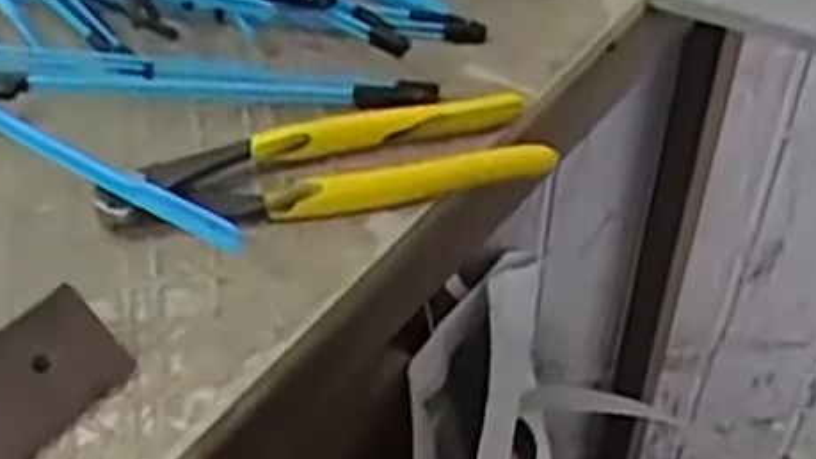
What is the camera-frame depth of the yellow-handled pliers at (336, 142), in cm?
41.8
